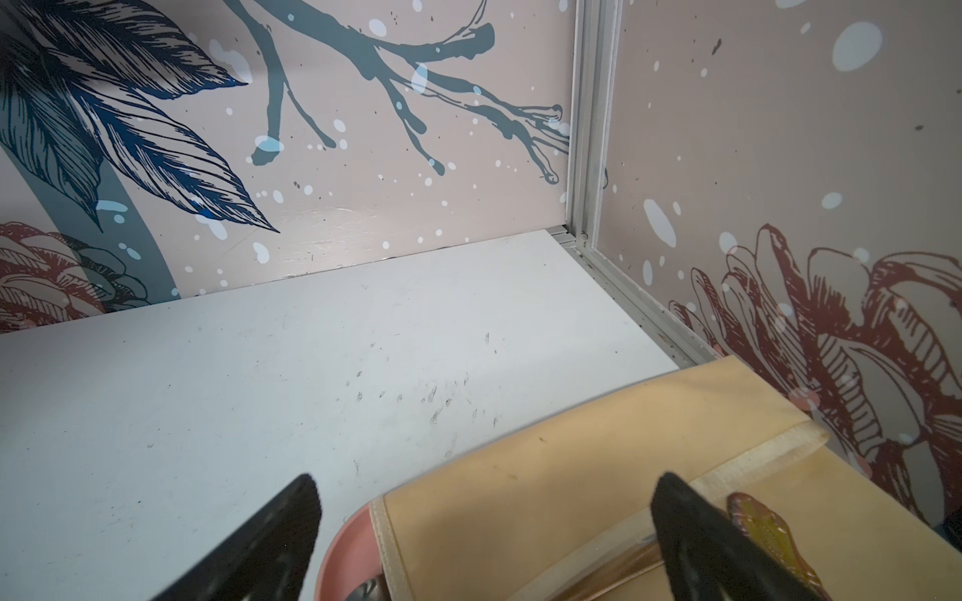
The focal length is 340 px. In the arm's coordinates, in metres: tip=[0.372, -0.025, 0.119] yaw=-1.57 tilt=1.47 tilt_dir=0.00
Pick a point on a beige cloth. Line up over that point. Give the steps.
Beige cloth: pixel (572, 468)
Spot straight below the gripper: below the image
Offset right in the image ≈ 0.047 m
Offset up in the image ≈ 0.063 m
Image right, in the arm's axes = (cos(yaw), sin(yaw)) = (cos(-1.57), sin(-1.57)) = (0.001, -1.000)
Image up, in the arm's axes = (-sin(yaw), cos(yaw)) = (1.000, 0.001)
Move = offset right × image right + offset up × image up = 0.047 × (0.001, -1.000) + 0.063 × (1.000, 0.001) = (0.063, -0.047) m
Target = tip + move = (0.372, -0.025) + (0.063, -0.047) = (0.435, -0.072) m
Distance to move = √(0.063² + (-0.047)²) = 0.079 m
Lined up to begin with (within 0.02 m)? 0.079 ≥ 0.02, so no
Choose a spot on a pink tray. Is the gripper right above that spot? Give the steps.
Pink tray: pixel (343, 546)
Spot straight below the gripper: below the image
Offset right in the image ≈ -0.078 m
Offset up in the image ≈ 0.030 m
Image right, in the arm's axes = (cos(yaw), sin(yaw)) = (cos(-1.57), sin(-1.57)) = (0.001, -1.000)
Image up, in the arm's axes = (-sin(yaw), cos(yaw)) = (1.000, 0.001)
Move = offset right × image right + offset up × image up = -0.078 × (0.001, -1.000) + 0.030 × (1.000, 0.001) = (0.030, 0.078) m
Target = tip + move = (0.372, -0.025) + (0.030, 0.078) = (0.402, 0.053) m
Distance to move = √(0.030² + 0.078²) = 0.084 m
Lined up (within 0.02 m)? 0.084 ≥ 0.02, so no
